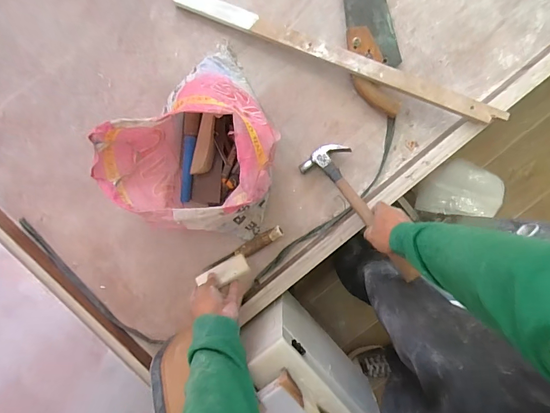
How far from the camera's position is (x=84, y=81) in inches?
29.77

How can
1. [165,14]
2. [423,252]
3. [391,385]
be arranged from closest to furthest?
[423,252] < [165,14] < [391,385]

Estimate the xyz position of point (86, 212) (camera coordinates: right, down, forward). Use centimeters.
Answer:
(-42.9, 1.4, 79.7)

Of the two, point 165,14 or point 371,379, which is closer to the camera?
point 165,14

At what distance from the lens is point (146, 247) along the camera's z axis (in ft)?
2.65

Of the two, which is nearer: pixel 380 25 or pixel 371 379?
pixel 380 25

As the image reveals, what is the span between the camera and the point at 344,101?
73.8 centimetres

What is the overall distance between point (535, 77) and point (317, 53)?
0.43m

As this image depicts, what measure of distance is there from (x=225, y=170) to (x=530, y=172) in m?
0.99

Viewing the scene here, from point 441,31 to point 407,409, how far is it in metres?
0.76

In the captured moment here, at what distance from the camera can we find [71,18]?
74.0cm

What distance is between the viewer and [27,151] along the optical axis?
0.78 meters

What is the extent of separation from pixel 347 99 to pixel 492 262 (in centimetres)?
48.7

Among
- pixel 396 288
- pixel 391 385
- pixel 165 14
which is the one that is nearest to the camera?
pixel 396 288

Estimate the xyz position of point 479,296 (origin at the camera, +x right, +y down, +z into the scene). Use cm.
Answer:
(20.3, 8.9, 34.9)

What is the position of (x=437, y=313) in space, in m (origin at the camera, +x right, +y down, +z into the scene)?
(0.258, 0.170, 0.559)

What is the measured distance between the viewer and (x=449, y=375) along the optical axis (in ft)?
1.62

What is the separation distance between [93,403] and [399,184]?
732 mm

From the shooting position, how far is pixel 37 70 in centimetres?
77.1

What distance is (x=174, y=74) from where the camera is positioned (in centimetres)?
75.2

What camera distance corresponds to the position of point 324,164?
735 millimetres

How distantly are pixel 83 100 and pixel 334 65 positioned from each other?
0.54 m

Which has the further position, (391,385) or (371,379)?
(371,379)
